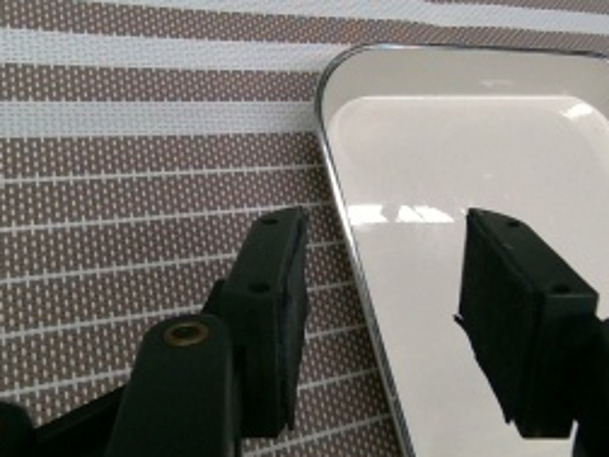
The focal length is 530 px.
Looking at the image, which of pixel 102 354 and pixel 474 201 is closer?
pixel 102 354

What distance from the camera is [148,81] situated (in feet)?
0.513

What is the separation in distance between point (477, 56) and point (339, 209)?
83mm

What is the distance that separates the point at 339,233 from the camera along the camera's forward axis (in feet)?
0.512

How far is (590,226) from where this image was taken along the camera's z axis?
186 mm

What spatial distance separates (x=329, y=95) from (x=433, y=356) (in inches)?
3.25

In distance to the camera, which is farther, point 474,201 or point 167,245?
point 474,201

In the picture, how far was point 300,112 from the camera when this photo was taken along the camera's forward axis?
0.168 meters

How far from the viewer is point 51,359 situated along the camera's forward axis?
122 millimetres

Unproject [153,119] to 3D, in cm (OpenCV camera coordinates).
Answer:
(-4.2, -3.0, 15.2)

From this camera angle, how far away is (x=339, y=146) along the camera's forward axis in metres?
0.165

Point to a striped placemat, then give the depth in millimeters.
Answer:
(59, 143), 141 millimeters

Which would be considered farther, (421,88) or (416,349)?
(421,88)

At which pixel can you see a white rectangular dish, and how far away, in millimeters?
(515,143), 189 millimeters

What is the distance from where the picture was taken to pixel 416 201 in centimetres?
16.6

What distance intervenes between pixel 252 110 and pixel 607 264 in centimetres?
13.6

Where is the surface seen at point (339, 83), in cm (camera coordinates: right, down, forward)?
(1.1, -4.4, 16.1)

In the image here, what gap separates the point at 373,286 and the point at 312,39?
8.8 cm

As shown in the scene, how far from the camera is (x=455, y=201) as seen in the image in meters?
0.171
